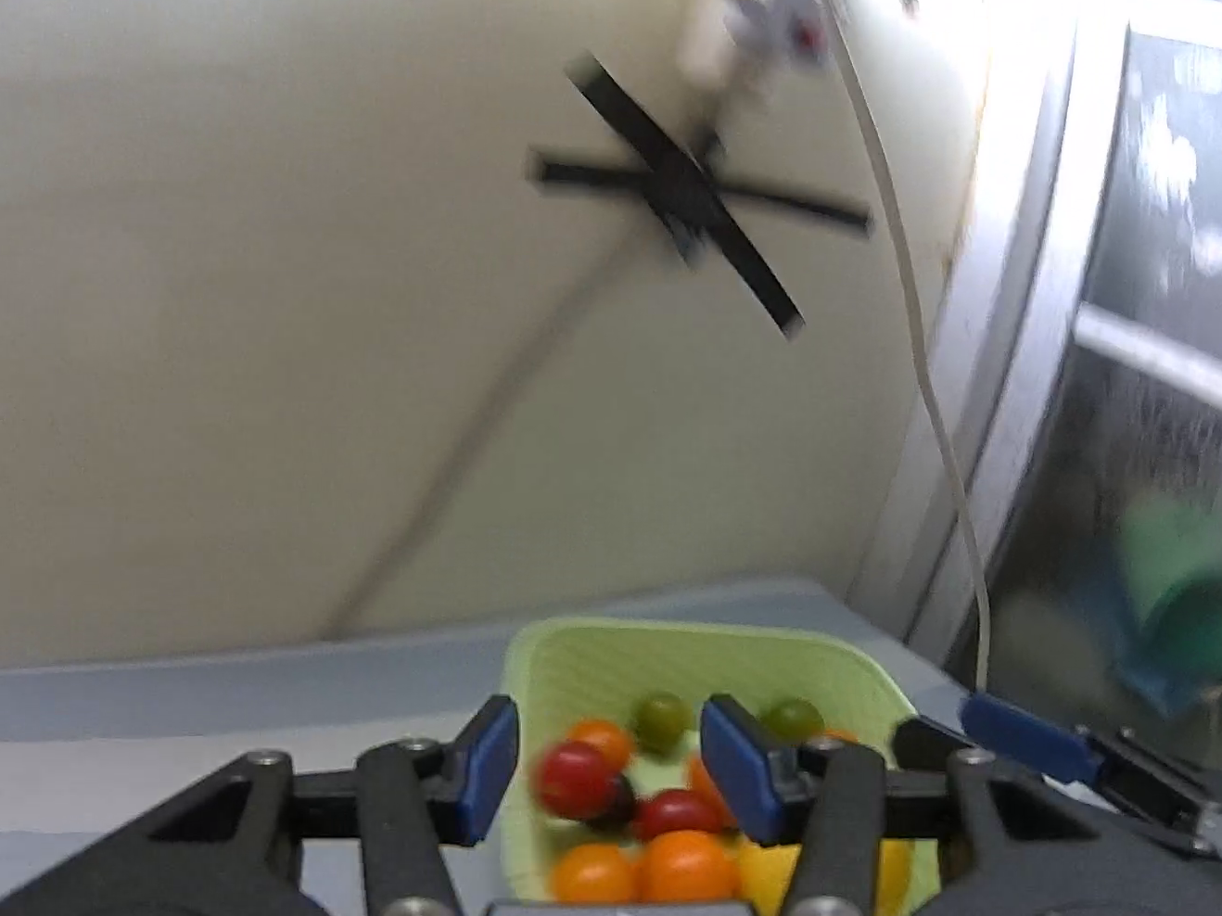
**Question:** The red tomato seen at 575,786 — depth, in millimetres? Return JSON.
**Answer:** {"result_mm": 236}

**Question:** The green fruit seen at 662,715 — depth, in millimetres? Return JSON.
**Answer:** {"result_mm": 299}

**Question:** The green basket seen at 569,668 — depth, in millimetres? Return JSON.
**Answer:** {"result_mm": 303}

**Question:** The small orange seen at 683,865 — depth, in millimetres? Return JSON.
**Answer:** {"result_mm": 203}

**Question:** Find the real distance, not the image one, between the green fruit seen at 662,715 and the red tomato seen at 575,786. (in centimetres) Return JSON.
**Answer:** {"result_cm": 7}

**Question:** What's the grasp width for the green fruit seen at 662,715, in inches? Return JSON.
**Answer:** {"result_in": 1}

